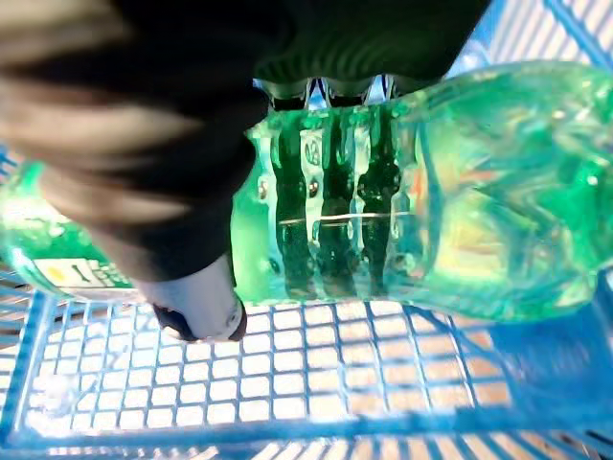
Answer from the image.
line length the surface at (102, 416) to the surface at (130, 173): 25.6 cm
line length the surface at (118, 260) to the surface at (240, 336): 5.5 cm
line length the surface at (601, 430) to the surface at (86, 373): 33.8 cm
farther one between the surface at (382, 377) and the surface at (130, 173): The surface at (382, 377)
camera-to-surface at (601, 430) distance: 14.8 cm
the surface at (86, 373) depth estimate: 25.0 cm
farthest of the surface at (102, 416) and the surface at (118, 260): The surface at (102, 416)
